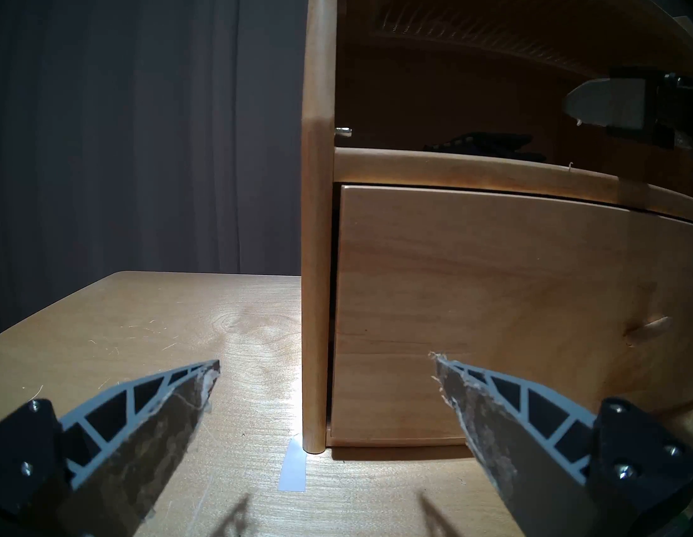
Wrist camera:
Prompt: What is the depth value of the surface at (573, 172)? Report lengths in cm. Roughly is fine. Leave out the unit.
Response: 14

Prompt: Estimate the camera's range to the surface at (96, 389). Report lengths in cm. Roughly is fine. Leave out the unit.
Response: 21

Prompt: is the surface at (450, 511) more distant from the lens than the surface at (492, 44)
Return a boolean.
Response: false

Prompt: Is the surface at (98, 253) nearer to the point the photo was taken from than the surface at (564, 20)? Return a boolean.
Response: false

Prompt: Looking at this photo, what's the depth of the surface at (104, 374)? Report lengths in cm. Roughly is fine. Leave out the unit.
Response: 23

